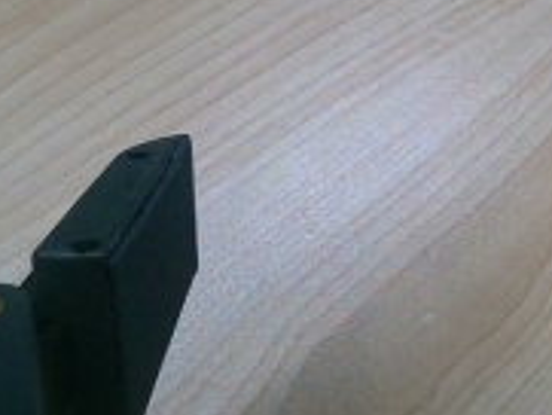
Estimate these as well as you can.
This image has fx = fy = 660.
Q: Distance, the surface at 361,279 to the surface at 297,117?
A: 1.8 in.
Q: Give the range difference of the surface at 144,10 relative to the surface at 361,279.
A: 1.7 in.
Q: The surface at 144,10 is how far from the surface at 132,251?
A: 5.1 in.
Q: The surface at 56,193 or the surface at 132,251: which one is farther away from the camera?
A: The surface at 56,193.
Q: I need to know which is nearer the camera, the surface at 312,53 or the surface at 294,254.
A: The surface at 294,254.
Q: does the camera sit more than 3 in from the surface at 297,117
Return a boolean.
A: True
Q: Judging from the image, how far is the surface at 294,254 from the surface at 312,53?
A: 2.5 in.
